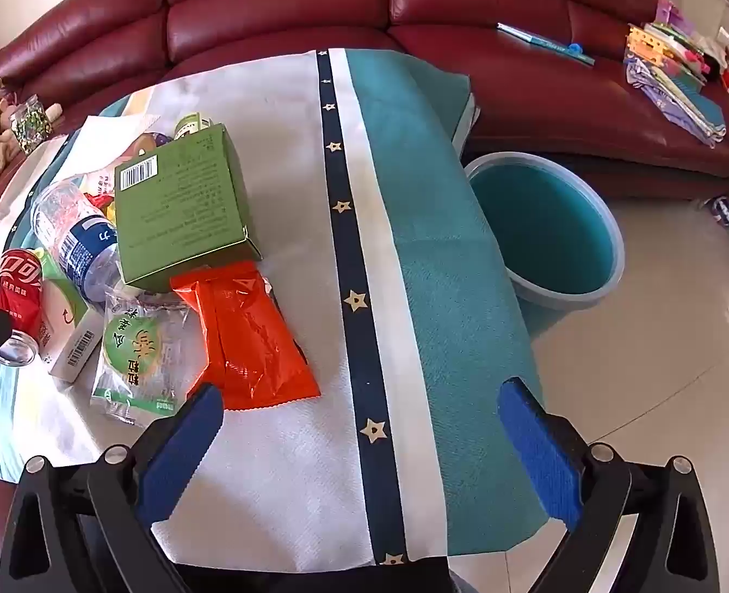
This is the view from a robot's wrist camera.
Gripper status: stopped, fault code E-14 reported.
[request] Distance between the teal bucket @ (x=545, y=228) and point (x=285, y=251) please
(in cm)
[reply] Somewhere around 41.3 cm.
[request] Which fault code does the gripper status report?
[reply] Fault code E-14
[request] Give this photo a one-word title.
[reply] Snacks
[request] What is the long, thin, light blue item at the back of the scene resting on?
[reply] The dark red sofa
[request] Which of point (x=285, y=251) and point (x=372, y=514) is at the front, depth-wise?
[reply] Point (x=372, y=514), it seems.
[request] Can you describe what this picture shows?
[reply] A gripper with blue pads faces a cloth-covered table holding snack packets, a bottle, a can and a green box, with a bin and a dark red sofa beyond it.
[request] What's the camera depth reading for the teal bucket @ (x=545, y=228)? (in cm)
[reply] 46.8 cm, roughly.
